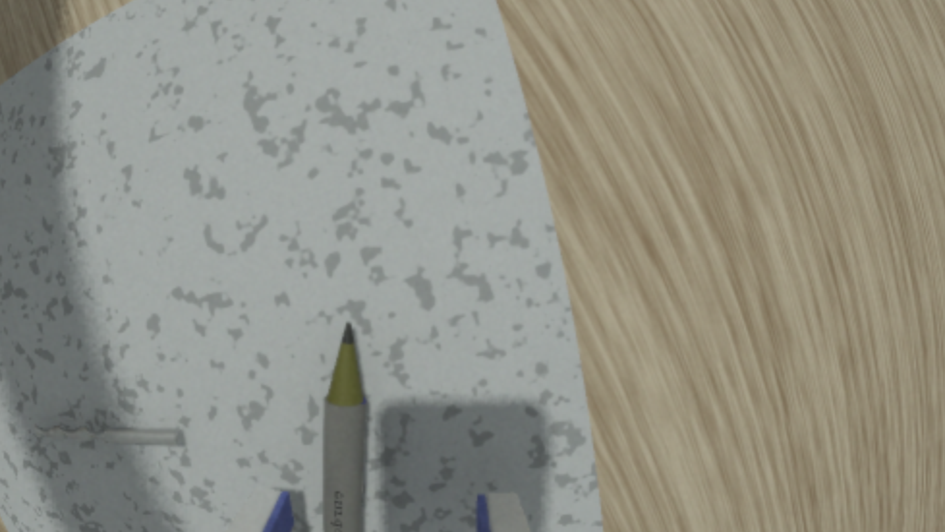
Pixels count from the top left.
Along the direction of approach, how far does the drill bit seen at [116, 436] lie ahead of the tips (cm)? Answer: 1.0 cm
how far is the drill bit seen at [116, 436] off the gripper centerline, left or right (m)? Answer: Left 0.093 m
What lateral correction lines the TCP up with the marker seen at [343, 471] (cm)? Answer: Left 1.1 cm
